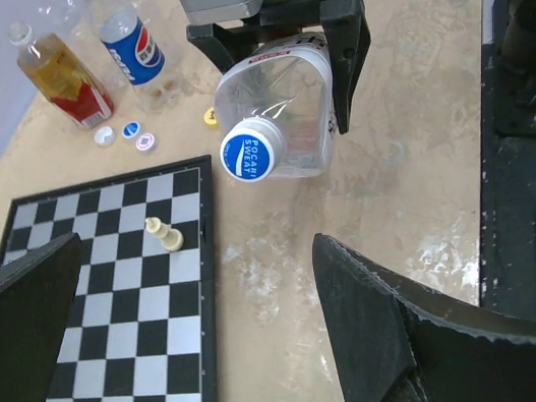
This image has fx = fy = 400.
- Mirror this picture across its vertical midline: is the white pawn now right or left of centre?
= right
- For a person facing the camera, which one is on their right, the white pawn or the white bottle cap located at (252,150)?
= the white pawn
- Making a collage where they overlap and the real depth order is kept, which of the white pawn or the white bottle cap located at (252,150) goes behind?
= the white pawn
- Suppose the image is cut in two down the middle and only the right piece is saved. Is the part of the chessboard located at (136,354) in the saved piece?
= no
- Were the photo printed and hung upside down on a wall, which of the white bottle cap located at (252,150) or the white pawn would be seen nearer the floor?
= the white bottle cap
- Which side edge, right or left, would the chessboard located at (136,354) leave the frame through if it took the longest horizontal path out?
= right
